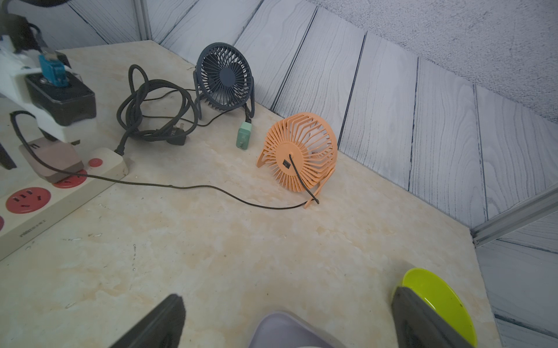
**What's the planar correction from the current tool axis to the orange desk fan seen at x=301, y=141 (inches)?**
right: 1.3 inches, up: 0.1 inches

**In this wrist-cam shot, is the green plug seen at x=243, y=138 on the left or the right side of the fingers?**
left

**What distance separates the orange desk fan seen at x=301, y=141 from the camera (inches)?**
around 12.7 inches

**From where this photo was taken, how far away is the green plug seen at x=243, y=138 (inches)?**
around 16.5 inches

